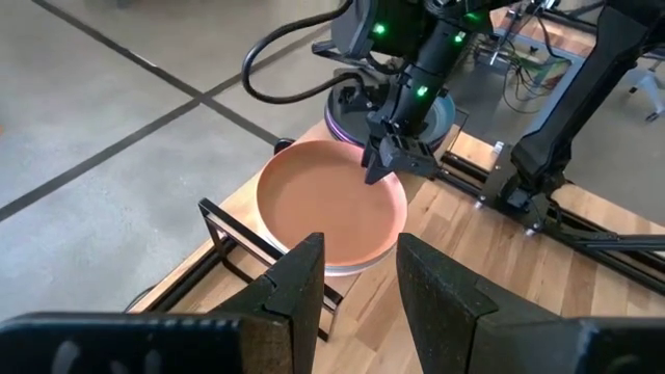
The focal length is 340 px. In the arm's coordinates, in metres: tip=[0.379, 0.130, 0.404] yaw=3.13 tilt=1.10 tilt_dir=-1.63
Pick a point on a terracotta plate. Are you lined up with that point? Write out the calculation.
Terracotta plate: pixel (315, 196)
Going straight down, the gripper lands: below the image
Error right in the image ≈ -0.014 m
Error up in the image ≈ 0.230 m
Image right, in the arm's axes = (cos(yaw), sin(yaw)) = (cos(3.13), sin(3.13)) = (-1.000, 0.012)
Image up, in the arm's axes = (-sin(yaw), cos(yaw)) = (-0.012, -1.000)
Move = error right × image right + error up × image up = -0.014 × (-1.000, 0.012) + 0.230 × (-0.012, -1.000) = (0.011, -0.230) m
Target = tip + move = (0.379, 0.130) + (0.011, -0.230) = (0.390, -0.100) m
Distance to move = √(0.011² + (-0.230)²) = 0.230 m
Lined up (within 0.02 m)? 0.230 ≥ 0.02, so no
